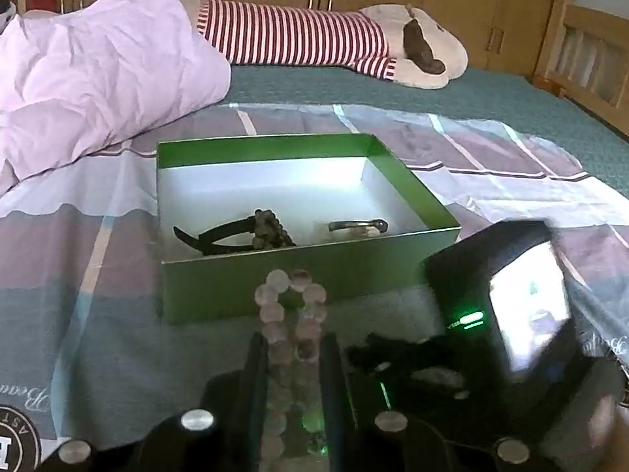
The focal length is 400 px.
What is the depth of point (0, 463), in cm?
19.9
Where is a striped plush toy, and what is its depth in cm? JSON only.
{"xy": [397, 44], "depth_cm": 96.9}
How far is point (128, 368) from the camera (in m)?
0.287
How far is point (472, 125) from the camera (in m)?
0.775
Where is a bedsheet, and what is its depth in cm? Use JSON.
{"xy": [16, 306], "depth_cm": 30.9}
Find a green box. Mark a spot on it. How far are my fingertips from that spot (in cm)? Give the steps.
Where the fingertips would meet: pixel (290, 347), depth ≈ 13.1 cm
Green box: pixel (198, 286), depth ≈ 30.6 cm
Ahead = object depth - fingertip depth = 30.6 - 13.1 = 17.5 cm
Right of the fingertips ≈ -7.2 cm
Down from the fingertips ≈ -0.1 cm
Distance = √(ahead² + right² + down²) = √(17.5² + (-7.2)² + (-0.1)²) = 18.9 cm
